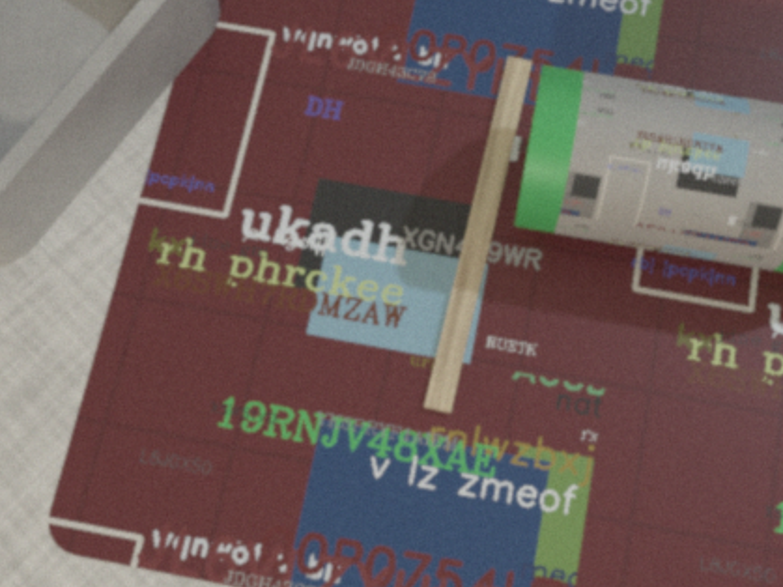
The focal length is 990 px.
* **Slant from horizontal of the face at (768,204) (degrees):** 36
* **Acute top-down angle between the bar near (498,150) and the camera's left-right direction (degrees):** 76
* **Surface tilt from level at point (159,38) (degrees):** 90
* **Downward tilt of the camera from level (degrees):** 74
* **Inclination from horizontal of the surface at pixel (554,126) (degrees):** 9
